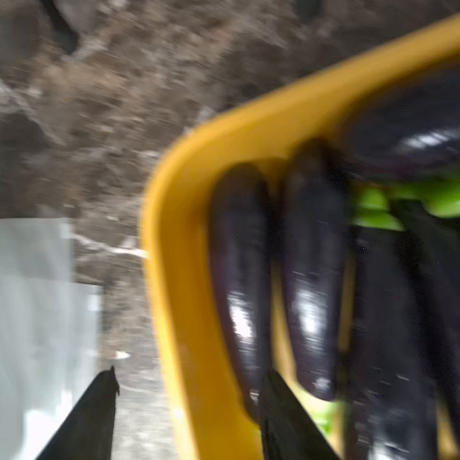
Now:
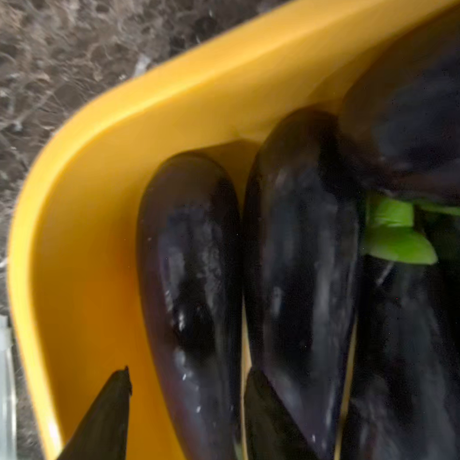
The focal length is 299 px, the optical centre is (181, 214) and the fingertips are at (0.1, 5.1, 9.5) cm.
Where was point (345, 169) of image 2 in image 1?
[338, 172]
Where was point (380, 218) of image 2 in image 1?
[363, 203]
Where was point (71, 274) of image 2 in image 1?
[174, 241]
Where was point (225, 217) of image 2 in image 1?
[264, 204]
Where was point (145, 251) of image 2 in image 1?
[214, 227]
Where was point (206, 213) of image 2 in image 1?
[253, 202]
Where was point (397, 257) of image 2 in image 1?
[377, 225]
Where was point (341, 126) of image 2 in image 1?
[335, 143]
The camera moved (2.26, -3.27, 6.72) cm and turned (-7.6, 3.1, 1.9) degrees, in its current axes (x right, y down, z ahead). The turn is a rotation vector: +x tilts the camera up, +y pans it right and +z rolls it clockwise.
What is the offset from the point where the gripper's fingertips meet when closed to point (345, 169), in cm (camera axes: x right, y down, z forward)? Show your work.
Same point in image 1: (338, 172)
Lens distortion: small
Corrected for the turn = (338, 172) rotated by (7.6, -3.1, -1.9) degrees = (320, 127)
Shift in y = 127 − 169 = -42 px
Pixels from centre = 127 − 214 = -87 px
Depth = (focal length × move down − pixels from centre × move ahead) ÷ shift = (299 × (-3.27) − (-87) × 6.72) ÷ (-42) = (-977.73 − (-584.64)) ÷ (-42) = -393.09 ÷ (-42) = 9.4 cm
Right of the camera = (x − centre x) × depth ÷ focal length = (345 − 181) × 9.4 ÷ 299 = 5.2 cm
Down from the camera = (y − centre y) × depth ÷ focal length = (169 − 214) × 9.4 ÷ 299 = -1.4 cm
Offset = (right, down, depth) − fingertips = (5.2, -1.4, 9.4) − (0.1, 5.1, 9.5) = (5.1, -6.5, -0.1) cm
Is that point where the fingertips would close? no
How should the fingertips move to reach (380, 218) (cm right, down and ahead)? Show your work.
Same point in image 1: (363, 203)
Lens distortion: small
Corrected for the turn = (363, 203) rotated by (7.6, -3.1, -1.9) degrees = (343, 158)
Shift in y = 158 − 218 = -60 px
Pixels from centre = 158 − 214 = -56 px
Depth = (focal length × move down − pixels from centre × move ahead) ÷ shift = (299 × (-3.27) − (-56) × 6.72) ÷ (-60) = (-977.73 − (-376.32)) ÷ (-60) = -601.41 ÷ (-60) = 10.0 cm
Right of the camera = (x − centre x) × depth ÷ focal length = (380 − 181) × 10.0 ÷ 299 = 6.7 cm
Down from the camera = (y − centre y) × depth ÷ focal length = (218 − 214) × 10.0 ÷ 299 = 0.1 cm
Offset = (right, down, depth) − fingertips = (6.7, 0.1, 10.0) − (0.1, 5.1, 9.5) = (6.6, -5.0, 0.5) cm
Is that point where the fingertips would close? no
